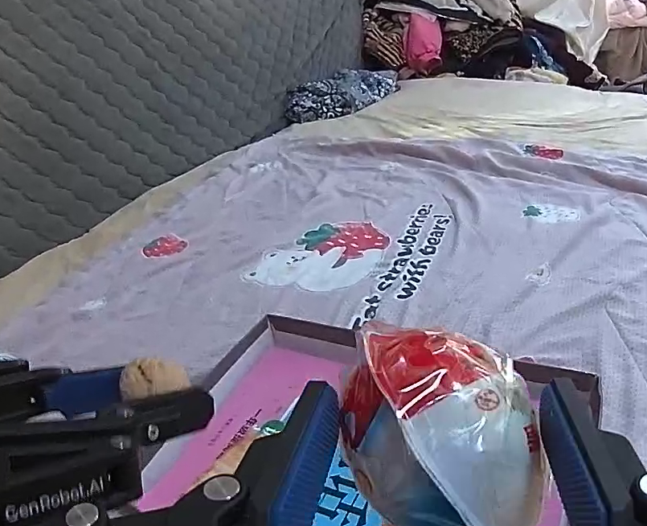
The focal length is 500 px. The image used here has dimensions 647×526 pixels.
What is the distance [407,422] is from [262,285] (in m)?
0.467

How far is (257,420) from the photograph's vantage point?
1.287ft

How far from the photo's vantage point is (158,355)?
482mm

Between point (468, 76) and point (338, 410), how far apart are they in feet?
5.943

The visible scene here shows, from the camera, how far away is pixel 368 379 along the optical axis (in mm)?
119

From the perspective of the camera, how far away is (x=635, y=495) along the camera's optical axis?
0.213 ft

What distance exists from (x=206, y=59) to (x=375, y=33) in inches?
32.93

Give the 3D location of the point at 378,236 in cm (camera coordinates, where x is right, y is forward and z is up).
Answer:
(6.8, 61.5, 3.3)

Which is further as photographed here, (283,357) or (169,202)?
(169,202)

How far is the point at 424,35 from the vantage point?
1.657m

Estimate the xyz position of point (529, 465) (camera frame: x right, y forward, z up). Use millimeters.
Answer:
(45, 100, -47)

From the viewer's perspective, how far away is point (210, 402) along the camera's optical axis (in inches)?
7.95

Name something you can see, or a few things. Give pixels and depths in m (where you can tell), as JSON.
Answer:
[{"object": "walnut", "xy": [152, 376], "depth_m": 0.196}, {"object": "clear wrapped snack bag", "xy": [446, 442]}]

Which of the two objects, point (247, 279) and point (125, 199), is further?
point (125, 199)

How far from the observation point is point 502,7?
5.695 ft

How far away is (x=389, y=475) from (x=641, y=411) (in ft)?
1.019

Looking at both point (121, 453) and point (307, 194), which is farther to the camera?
point (307, 194)

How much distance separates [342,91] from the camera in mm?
1312
